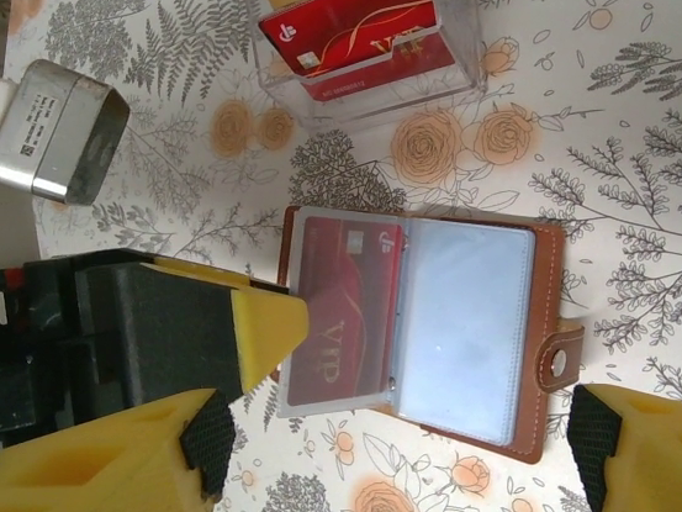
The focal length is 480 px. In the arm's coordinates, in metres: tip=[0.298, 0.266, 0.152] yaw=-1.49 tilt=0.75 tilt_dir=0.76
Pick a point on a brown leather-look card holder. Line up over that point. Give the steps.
Brown leather-look card holder: pixel (553, 343)
Where the gripper would land: (533, 348)
Offset right in the picture ≈ 0.007 m
Offset up in the picture ≈ 0.001 m
Picture right, in the arm's axes = (cos(yaw), sin(yaw)) = (cos(-1.49), sin(-1.49)) = (0.081, -0.997)
Picture up, in the arm's axes = (-sin(yaw), cos(yaw)) = (0.997, 0.081)
Move = offset right · picture right + offset up · picture up = 0.007 · (0.081, -0.997) + 0.001 · (0.997, 0.081) = (0.002, -0.007) m
Goal = tip + move = (0.298, 0.266) + (0.002, -0.007) = (0.300, 0.259) m
Length of the move = √(0.002² + (-0.007)²) = 0.007 m
Lined up before moving (within 0.02 m)? 0.007 < 0.02, so yes
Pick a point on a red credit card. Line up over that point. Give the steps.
Red credit card: pixel (349, 265)
Where the gripper would land: (533, 348)
Offset right in the picture ≈ -0.082 m
Offset up in the picture ≈ 0.033 m
Picture right, in the arm's axes = (cos(yaw), sin(yaw)) = (cos(-1.49), sin(-1.49)) = (0.081, -0.997)
Picture up, in the arm's axes = (-sin(yaw), cos(yaw)) = (0.997, 0.081)
Move = offset right · picture right + offset up · picture up = -0.082 · (0.081, -0.997) + 0.033 · (0.997, 0.081) = (0.026, 0.084) m
Goal = tip + move = (0.298, 0.266) + (0.026, 0.084) = (0.324, 0.350) m
Length of the move = √(0.026² + 0.084²) = 0.088 m
Lined up before moving (within 0.02 m)? 0.088 ≥ 0.02, so no
